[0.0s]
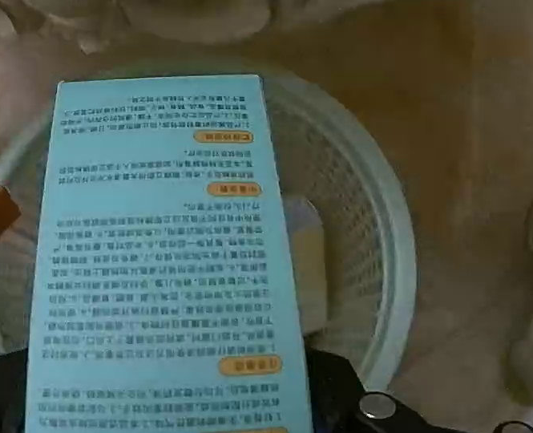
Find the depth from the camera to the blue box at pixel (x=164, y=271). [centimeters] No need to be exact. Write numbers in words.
Eight centimetres.
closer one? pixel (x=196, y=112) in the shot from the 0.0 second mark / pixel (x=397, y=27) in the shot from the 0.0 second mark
Pixel (x=196, y=112) in the shot from the 0.0 second mark.
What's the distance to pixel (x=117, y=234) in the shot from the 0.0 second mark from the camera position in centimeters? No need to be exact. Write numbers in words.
Eight centimetres.
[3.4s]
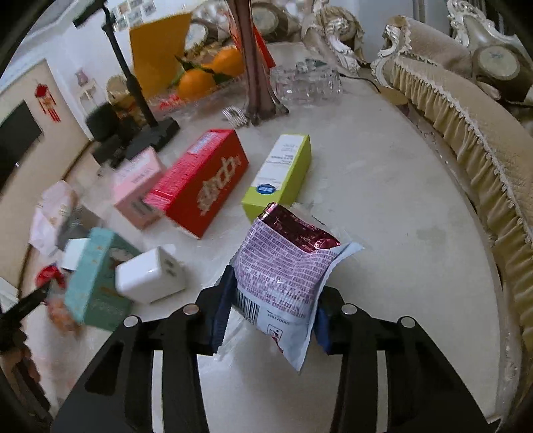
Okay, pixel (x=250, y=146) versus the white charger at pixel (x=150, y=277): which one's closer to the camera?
The white charger at pixel (x=150, y=277).
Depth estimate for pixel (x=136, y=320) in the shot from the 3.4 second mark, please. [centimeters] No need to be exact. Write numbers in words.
Six centimetres.
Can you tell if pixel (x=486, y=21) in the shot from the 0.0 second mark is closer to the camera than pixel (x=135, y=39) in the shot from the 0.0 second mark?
No.
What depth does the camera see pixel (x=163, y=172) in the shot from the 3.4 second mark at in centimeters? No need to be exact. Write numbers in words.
Eighteen centimetres.
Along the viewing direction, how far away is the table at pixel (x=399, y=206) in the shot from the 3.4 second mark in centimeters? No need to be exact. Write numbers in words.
Fifteen centimetres.
